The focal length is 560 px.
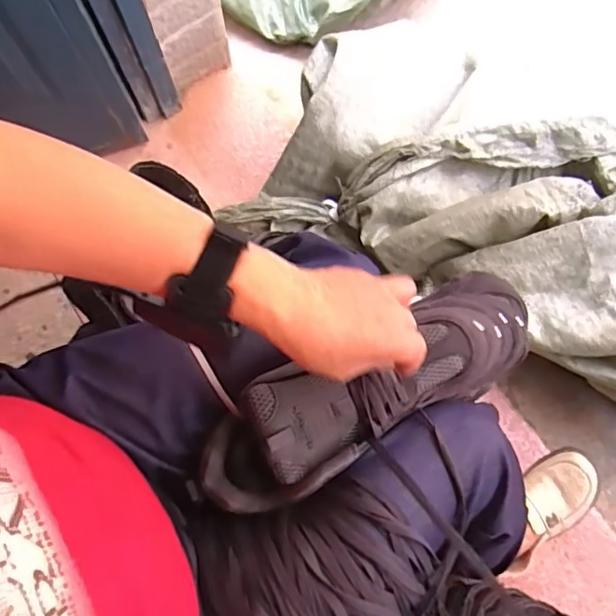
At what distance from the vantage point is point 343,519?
0.404 metres

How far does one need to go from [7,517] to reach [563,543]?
33.93 inches

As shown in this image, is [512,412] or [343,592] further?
[512,412]

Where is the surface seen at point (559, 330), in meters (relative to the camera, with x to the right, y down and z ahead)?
(0.344, 0.031, 0.766)

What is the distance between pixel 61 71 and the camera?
2.596 ft

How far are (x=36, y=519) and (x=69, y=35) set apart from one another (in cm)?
73.0

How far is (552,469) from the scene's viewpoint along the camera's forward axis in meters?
0.763

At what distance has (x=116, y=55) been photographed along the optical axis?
2.901ft

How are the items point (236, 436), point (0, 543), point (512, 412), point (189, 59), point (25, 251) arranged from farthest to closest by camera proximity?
point (189, 59) > point (512, 412) > point (236, 436) > point (25, 251) > point (0, 543)

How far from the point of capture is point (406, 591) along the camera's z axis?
16.17 inches

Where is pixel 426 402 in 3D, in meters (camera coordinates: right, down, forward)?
(0.097, 0.078, 0.462)

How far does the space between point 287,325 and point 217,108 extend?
2.776ft

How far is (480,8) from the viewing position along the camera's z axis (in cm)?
125.2

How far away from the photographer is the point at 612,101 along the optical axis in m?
1.134

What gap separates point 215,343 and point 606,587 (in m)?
0.792

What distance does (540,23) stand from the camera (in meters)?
1.268

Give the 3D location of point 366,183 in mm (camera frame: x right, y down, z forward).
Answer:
(89, -190, 855)

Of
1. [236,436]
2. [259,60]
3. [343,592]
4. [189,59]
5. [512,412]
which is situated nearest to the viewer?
[343,592]

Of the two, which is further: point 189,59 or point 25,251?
point 189,59

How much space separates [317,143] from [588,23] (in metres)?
0.838

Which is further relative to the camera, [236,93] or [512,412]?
[236,93]

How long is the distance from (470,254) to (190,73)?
0.636 metres

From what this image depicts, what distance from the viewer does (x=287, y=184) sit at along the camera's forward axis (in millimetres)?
923
